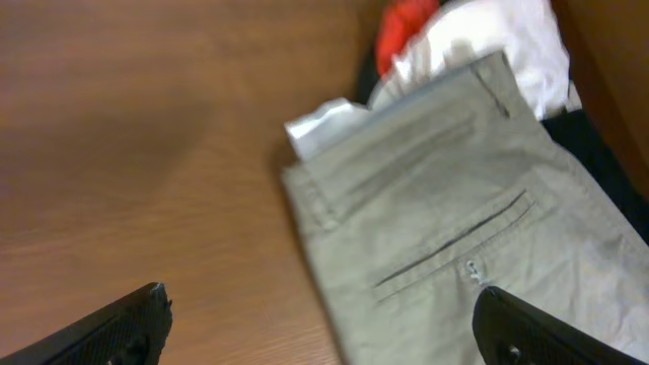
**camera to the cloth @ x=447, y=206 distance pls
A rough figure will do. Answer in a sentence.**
I'd estimate 25 cm.

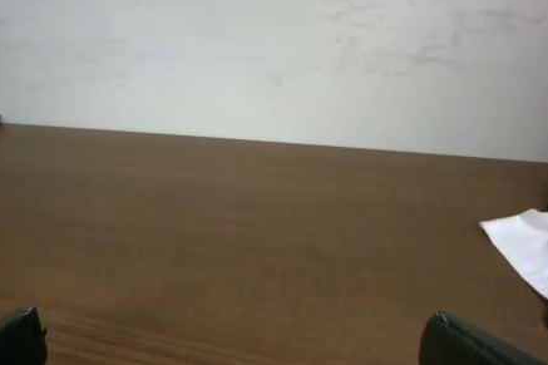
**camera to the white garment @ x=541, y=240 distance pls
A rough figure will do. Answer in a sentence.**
I'd estimate 39 cm.

